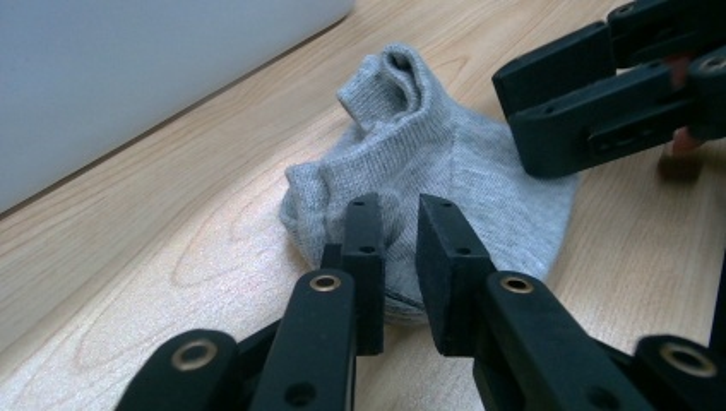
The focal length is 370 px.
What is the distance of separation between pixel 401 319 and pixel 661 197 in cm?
13.0

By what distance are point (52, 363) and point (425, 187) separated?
0.360ft

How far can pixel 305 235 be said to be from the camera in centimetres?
10.0

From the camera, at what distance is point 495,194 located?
0.11 m

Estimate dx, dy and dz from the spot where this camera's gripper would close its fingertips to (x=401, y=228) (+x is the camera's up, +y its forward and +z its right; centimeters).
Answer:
(0.1, -1.0, 0.1)

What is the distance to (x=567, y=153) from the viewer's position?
0.369 ft

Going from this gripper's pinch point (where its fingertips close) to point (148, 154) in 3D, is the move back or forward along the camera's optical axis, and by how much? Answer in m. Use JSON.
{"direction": "forward", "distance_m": 0.025}

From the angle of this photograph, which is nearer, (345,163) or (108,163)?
(345,163)

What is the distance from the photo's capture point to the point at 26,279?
0.11 meters

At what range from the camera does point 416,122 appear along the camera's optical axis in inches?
4.18

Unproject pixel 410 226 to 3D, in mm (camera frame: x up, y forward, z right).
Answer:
(-6, 104, 13)

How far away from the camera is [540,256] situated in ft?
0.33

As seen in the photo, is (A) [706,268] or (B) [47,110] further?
(A) [706,268]

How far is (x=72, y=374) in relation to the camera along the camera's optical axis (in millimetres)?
95

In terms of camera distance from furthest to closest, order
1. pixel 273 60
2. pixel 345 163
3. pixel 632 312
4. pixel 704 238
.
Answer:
pixel 273 60
pixel 704 238
pixel 632 312
pixel 345 163

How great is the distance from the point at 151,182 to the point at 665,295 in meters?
0.18

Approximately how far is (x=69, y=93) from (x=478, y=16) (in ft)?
0.70

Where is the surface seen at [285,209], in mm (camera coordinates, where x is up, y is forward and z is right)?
(-1, 116, -24)

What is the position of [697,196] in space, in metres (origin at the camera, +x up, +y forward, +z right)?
(0.004, 0.156, 0.141)

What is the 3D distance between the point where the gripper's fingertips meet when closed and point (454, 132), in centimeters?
3.6

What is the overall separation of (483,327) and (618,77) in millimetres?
88

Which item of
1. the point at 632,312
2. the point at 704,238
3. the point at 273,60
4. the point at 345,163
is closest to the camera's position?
the point at 345,163

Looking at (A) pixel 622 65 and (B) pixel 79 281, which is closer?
(B) pixel 79 281

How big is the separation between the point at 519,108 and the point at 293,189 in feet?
0.29

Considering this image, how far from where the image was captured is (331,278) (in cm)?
6.4

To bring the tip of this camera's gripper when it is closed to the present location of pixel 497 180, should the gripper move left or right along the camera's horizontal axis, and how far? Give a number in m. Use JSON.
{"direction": "right", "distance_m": 0.030}

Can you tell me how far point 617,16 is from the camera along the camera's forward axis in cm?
12.5
